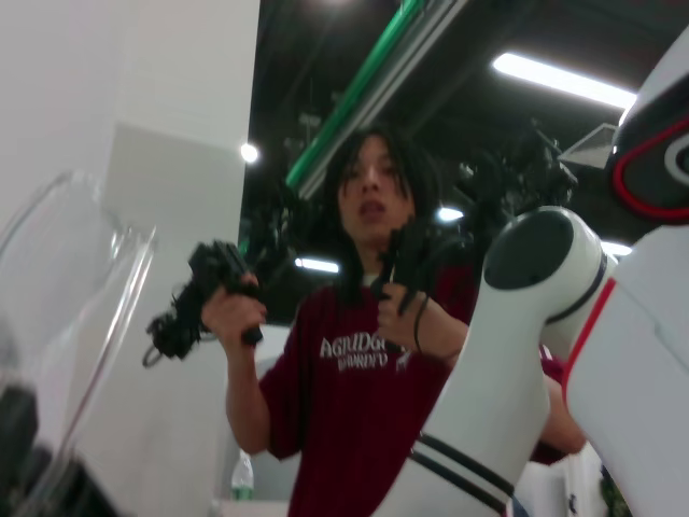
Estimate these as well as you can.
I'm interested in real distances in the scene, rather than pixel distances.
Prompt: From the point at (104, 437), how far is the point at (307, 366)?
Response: roughly 2.6 feet

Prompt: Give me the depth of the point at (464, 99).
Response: Looks like 16.3 feet.

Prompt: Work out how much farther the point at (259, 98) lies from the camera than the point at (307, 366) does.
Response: Around 12.2 feet, I think.

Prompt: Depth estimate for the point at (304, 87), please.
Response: It's roughly 15.5 feet from the lens.

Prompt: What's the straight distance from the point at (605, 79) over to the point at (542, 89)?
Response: Close to 1.4 feet.

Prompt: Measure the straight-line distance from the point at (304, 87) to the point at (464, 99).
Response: Straight line: 4.0 feet.

